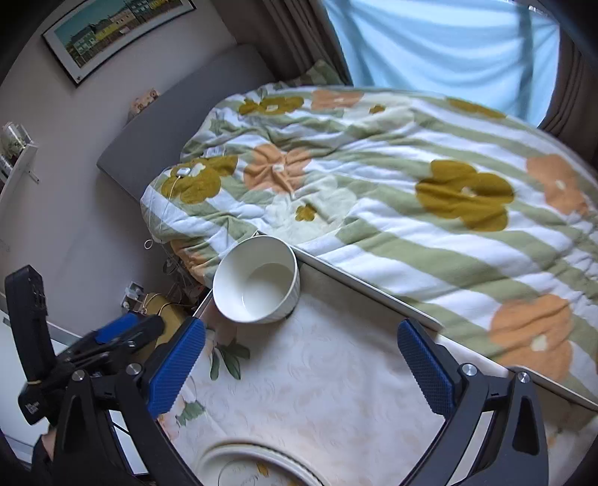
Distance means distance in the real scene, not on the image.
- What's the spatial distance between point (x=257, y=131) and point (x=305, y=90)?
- 40.5 cm
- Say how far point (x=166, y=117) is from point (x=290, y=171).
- 69.7 cm
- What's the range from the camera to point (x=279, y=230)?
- 61.3 cm
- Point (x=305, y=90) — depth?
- 92.6 cm
